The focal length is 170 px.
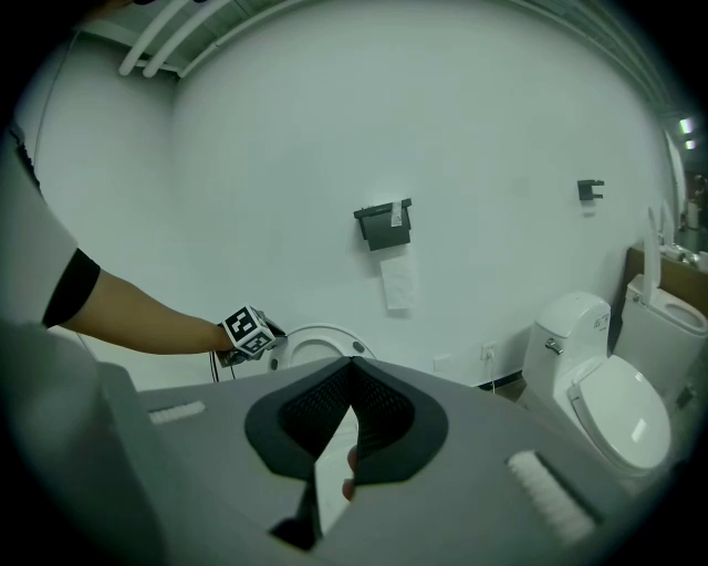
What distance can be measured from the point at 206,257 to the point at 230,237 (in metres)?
0.245

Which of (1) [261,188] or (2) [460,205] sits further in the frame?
(1) [261,188]

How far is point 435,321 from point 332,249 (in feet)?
1.692

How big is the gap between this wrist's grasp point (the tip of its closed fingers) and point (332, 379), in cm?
2.2

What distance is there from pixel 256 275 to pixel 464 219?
35.44 inches

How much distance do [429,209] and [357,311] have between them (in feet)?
1.578

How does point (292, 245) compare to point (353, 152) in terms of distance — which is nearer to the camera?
point (353, 152)

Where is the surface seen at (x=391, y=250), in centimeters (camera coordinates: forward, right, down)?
(55.3, 12.4, -9.9)

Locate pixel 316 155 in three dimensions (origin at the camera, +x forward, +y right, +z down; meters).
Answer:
(0.526, -0.138, -0.459)

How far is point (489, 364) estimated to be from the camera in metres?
0.677

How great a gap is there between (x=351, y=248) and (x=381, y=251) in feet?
0.396

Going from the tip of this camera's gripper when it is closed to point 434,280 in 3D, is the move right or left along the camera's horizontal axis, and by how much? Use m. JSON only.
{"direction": "right", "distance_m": 0.314}

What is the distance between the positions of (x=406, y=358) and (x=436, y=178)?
76.2cm

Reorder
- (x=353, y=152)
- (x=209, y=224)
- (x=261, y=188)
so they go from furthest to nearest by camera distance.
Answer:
(x=209, y=224) → (x=261, y=188) → (x=353, y=152)

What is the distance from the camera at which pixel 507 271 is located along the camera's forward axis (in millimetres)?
545

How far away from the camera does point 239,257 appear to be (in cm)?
70.3

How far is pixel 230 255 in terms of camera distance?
0.709 m

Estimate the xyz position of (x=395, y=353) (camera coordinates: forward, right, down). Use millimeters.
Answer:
(724, 190, 341)

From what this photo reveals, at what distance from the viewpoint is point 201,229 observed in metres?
0.694

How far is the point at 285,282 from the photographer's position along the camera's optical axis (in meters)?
0.702

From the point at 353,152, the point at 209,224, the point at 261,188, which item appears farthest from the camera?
the point at 209,224

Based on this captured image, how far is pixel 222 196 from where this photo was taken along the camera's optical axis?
62.3cm

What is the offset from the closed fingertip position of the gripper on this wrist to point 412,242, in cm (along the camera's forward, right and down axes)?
(47.2, 21.6, -18.6)

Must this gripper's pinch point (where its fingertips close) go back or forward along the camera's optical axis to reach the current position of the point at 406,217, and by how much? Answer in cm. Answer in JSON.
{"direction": "forward", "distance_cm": 35.8}

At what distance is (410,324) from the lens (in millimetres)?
673

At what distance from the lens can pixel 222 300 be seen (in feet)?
2.638

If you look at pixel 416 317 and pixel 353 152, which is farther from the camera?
pixel 416 317
